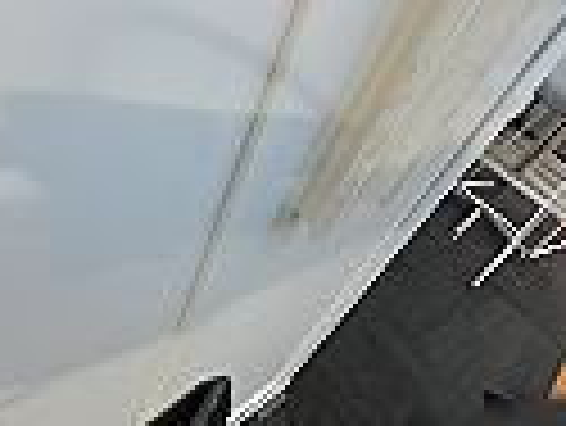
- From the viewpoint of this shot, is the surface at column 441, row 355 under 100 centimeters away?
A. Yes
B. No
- B
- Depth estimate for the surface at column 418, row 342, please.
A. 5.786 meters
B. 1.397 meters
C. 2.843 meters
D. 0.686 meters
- B
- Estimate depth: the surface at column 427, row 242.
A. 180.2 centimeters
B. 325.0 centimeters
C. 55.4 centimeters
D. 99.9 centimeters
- A
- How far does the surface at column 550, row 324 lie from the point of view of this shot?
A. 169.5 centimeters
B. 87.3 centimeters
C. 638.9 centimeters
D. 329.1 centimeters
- A
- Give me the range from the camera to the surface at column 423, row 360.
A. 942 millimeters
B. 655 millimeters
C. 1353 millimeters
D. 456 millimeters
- C
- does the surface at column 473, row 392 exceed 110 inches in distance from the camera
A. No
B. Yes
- A
